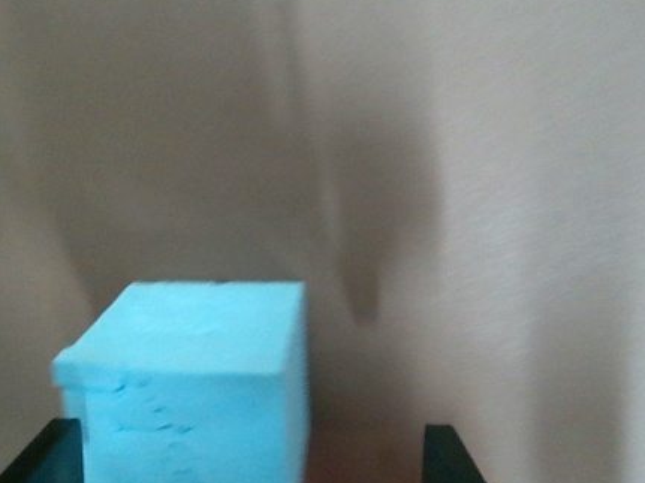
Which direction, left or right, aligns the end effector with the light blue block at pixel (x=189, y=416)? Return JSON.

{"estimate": "left"}

